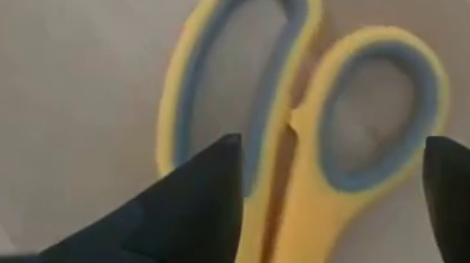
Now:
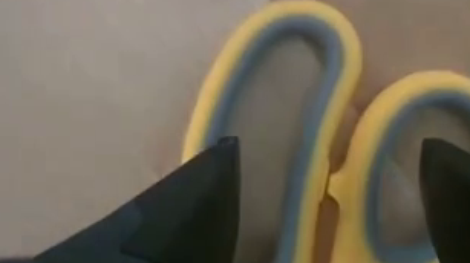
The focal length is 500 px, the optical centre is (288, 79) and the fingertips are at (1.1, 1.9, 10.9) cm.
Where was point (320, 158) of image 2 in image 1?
[282, 96]
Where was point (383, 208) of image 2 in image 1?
[335, 141]
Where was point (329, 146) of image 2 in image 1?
[290, 84]
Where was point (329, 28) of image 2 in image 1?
out of view
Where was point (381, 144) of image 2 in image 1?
[336, 87]
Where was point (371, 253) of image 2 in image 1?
[323, 174]
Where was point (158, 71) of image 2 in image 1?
[145, 14]
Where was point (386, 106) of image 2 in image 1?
[340, 50]
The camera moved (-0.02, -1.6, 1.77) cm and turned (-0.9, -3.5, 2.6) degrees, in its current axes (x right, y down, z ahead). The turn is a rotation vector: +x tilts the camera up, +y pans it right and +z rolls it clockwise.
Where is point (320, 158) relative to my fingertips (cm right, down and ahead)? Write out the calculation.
In image 1: (282, 96)
Lens distortion: small
With the camera's turn undone = (282, 96) rotated by (0.9, 3.5, -2.6) degrees = (313, 88)
Disparity in y = 88 - 158 = -70 px
Pixels from centre = 88 - 79 = 9 px
Depth = (focal length × move down - pixels from centre × move ahead) / disparity = (500 × (-1.6) - 9 × 1.77) / (-70) = (-800 - 15.93) / (-70) = -815.93 / (-70) = 11.7 cm
Right of the camera = (x - centre x) × depth / focal length = (320 - 288) × 11.7 / 500 = 0.7 cm
Down from the camera = (y - centre y) × depth / focal length = (158 - 79) × 11.7 / 500 = 1.8 cm
From the fingertips = (right, down, depth) - fingertips = (0.7, 1.8, 11.7) - (1.1, 1.9, 10.9) = (-0.4, -0.1, 0.8) cm
If I closed now, would that point be between the fingertips? maybe
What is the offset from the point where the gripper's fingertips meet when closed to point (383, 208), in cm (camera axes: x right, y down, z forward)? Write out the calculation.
In image 1: (335, 141)
Lens distortion: small
With the camera's turn undone = (335, 141) rotated by (0.9, 3.5, -2.6) degrees = (369, 131)
Disparity in y = 131 - 208 = -77 px
Pixels from centre = 131 - 79 = 52 px
Depth = (focal length × move down - pixels from centre × move ahead) / disparity = (500 × (-1.6) - 52 × 1.77) / (-77) = (-800 - 92.04) / (-77) = -892.04 / (-77) = 11.6 cm
Right of the camera = (x - centre x) × depth / focal length = (383 - 288) × 11.6 / 500 = 2.2 cm
Down from the camera = (y - centre y) × depth / focal length = (208 - 79) × 11.6 / 500 = 3.0 cm
From the fingertips = (right, down, depth) - fingertips = (2.2, 3.0, 11.6) - (1.1, 1.9, 10.9) = (1.1, 1.1, 0.7) cm
If I closed now, would that point be between the fingertips? maybe
